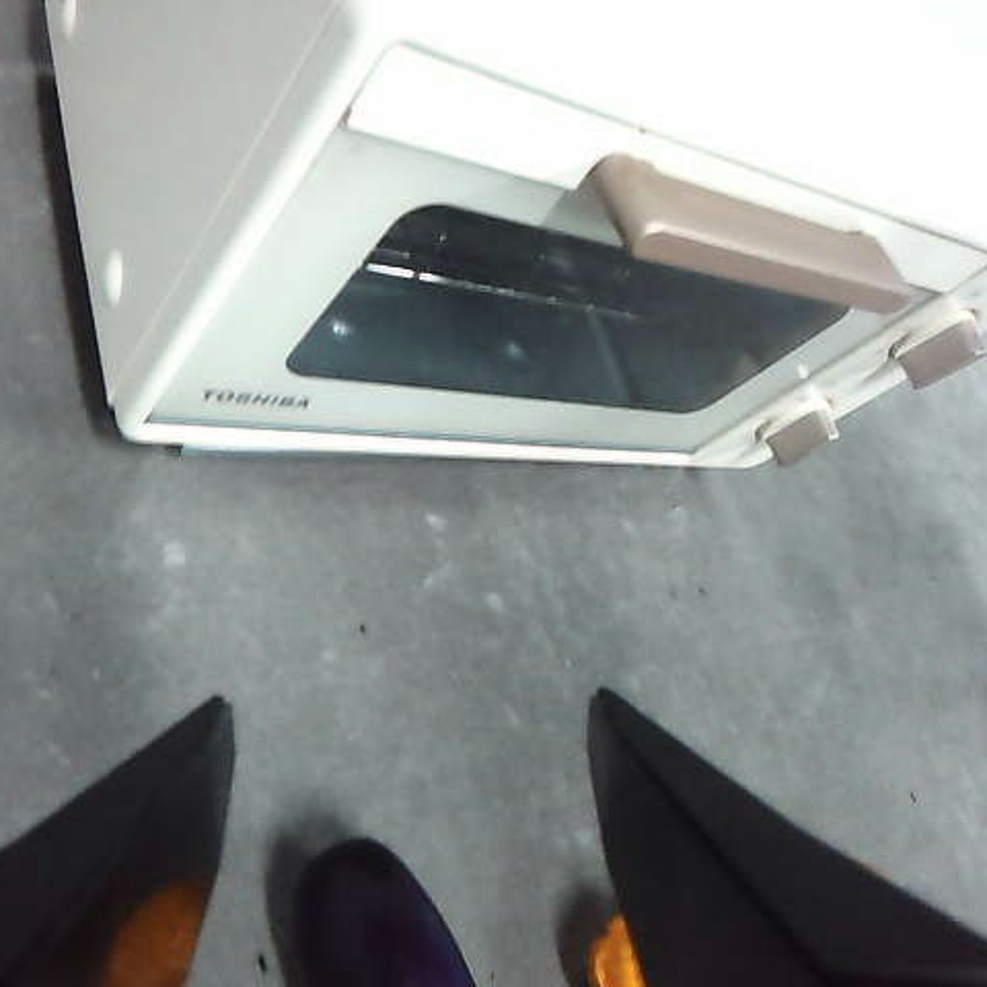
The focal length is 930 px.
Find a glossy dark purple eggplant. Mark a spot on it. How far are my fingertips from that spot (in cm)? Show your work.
Where the fingertips would meet: at (422, 719), depth ~ 12.3 cm
Glossy dark purple eggplant: at (369, 930), depth ~ 27.9 cm
Forward = object depth - fingertip depth = 27.9 - 12.3 = 15.6 cm
Right of the fingertips ~ -1.5 cm
Down from the fingertips ~ 10.0 cm
Straight-line distance = sqrt(forward**2 + right**2 + down**2) = sqrt(15.6**2 + (-1.5)**2 + 10.0**2) = 18.6 cm
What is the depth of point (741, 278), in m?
0.27
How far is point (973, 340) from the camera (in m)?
0.41
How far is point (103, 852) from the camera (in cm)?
8.2
